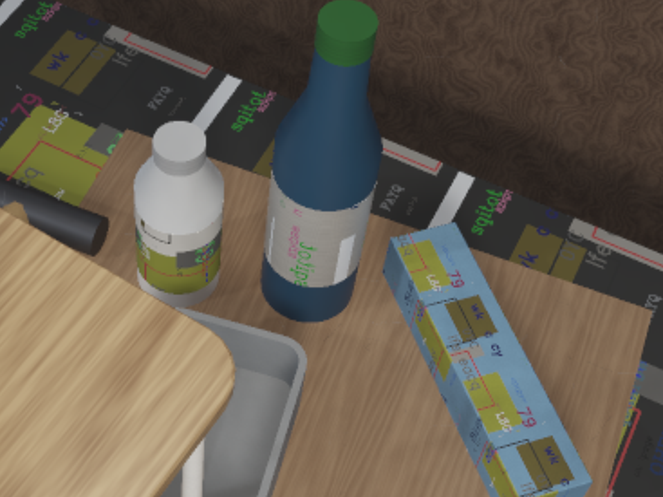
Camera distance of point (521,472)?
0.702 m
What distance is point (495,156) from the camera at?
1.161 m
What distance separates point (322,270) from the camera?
0.744 m
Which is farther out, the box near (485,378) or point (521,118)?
point (521,118)
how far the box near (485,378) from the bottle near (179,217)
0.199 m
